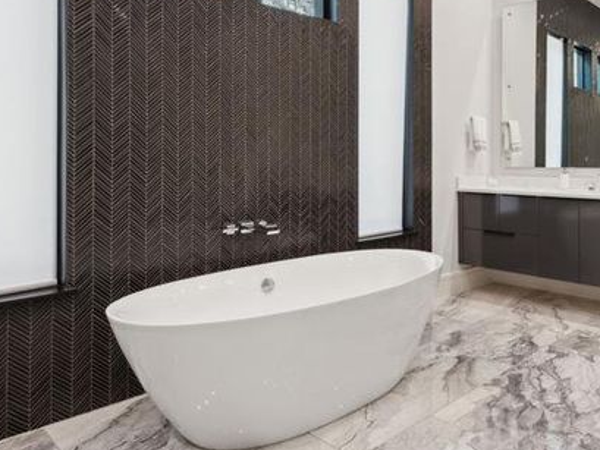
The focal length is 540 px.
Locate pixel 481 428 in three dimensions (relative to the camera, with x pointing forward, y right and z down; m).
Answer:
(2.06, 0.71, 0.78)

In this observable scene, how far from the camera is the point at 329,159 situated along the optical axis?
123 inches

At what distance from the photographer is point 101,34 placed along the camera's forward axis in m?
2.35

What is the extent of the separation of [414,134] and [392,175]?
12.6 inches

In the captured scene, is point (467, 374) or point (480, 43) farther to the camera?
point (480, 43)

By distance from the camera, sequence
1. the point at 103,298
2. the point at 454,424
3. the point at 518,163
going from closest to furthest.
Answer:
the point at 454,424 < the point at 103,298 < the point at 518,163

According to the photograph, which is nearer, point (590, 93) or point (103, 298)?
point (103, 298)

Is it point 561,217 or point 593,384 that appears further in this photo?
point 561,217

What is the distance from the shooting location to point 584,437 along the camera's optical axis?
6.27 feet

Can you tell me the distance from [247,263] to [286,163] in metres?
0.55

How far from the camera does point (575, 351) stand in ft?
8.88

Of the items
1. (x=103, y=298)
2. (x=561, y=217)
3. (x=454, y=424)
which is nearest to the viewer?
(x=454, y=424)

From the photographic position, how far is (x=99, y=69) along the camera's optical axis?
7.74ft

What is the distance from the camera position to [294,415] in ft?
6.98

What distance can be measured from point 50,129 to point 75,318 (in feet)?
2.49

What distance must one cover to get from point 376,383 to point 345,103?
5.29ft

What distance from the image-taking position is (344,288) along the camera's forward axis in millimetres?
2948

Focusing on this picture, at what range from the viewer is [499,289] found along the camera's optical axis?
13.3 ft

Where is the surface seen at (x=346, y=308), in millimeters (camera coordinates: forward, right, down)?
(2075, 196, 307)

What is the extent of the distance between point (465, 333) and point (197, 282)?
1562 mm

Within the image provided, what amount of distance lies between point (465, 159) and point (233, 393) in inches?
105

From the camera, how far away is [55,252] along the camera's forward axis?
8.05 ft

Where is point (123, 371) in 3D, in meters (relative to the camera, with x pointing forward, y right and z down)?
(2.60, -0.70, 0.60)
